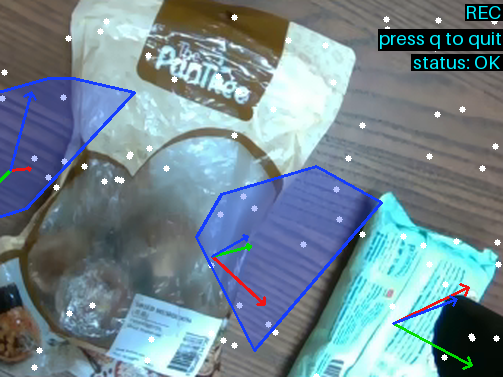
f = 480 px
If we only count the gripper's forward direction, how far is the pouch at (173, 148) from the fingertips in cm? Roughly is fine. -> Approx. 15 cm.
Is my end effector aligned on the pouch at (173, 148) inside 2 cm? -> No.
